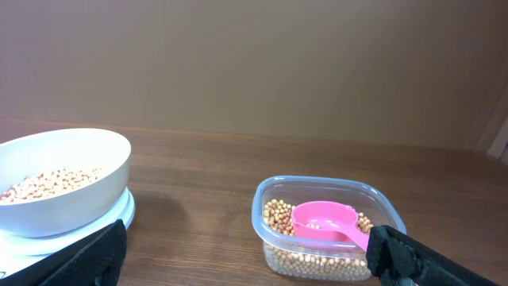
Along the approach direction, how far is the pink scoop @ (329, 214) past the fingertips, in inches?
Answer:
7.2
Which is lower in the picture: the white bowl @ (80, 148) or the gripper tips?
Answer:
the gripper tips
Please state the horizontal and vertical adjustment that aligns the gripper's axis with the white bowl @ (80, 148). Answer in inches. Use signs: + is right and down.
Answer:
[-9.7, 3.5]
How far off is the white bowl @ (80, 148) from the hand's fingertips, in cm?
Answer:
36.8
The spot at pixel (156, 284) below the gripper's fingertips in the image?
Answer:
yes
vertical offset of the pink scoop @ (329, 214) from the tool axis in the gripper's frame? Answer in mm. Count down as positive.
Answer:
143
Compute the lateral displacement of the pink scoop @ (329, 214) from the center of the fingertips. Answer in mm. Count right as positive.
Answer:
95
